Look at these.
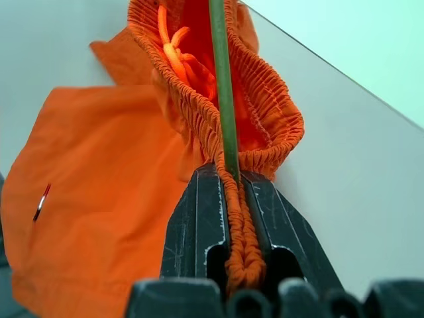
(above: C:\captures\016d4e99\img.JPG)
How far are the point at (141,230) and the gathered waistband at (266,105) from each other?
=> around 15.5 centimetres
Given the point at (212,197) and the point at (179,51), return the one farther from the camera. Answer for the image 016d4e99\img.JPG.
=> the point at (179,51)
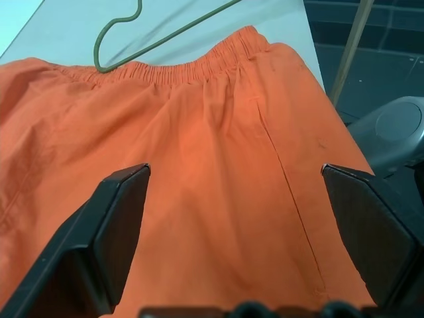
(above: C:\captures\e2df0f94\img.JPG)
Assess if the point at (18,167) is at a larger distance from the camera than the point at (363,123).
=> no
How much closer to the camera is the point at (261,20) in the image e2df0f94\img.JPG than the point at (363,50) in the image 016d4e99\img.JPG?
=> 7.7 centimetres
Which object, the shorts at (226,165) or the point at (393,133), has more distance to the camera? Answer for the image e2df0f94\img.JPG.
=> the point at (393,133)
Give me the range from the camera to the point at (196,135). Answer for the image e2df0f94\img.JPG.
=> around 19.5 centimetres
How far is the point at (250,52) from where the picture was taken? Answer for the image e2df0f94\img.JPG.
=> around 22.5 centimetres
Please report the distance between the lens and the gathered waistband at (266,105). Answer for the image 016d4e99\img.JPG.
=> around 12.1 centimetres
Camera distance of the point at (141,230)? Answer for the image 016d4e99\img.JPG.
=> around 22.0 centimetres
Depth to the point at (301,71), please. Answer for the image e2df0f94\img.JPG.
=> around 20.0 centimetres
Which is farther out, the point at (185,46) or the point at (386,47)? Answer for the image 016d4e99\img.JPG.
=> the point at (386,47)
